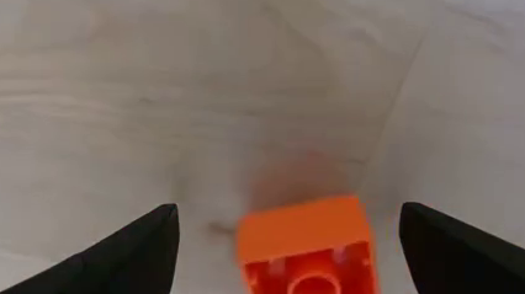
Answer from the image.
To point the jaws dead-on at the orange brick near x=312, y=278, how much should they move horizontally and vertically in the end effector's frame?
=> Right: 0.5 cm / down: 0.8 cm
Depth estimate for the orange brick near x=312, y=278, please.
a) 9.9 cm
b) 20.6 cm
=> a) 9.9 cm
